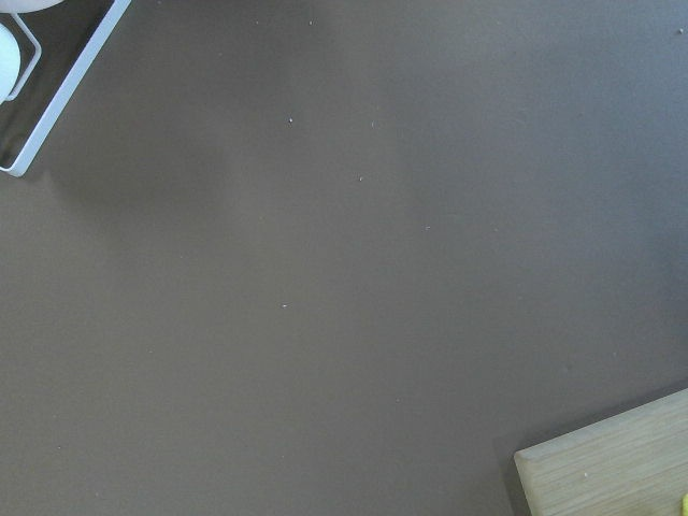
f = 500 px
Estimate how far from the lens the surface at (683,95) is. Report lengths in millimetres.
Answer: 406 mm
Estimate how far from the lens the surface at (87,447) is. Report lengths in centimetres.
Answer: 32.4 cm
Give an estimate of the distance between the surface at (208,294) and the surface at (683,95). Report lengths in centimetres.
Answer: 40.8 cm
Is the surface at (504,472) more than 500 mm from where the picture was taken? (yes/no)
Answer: no
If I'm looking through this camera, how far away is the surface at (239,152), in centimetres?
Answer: 36.0 cm
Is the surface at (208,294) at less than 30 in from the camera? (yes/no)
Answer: yes
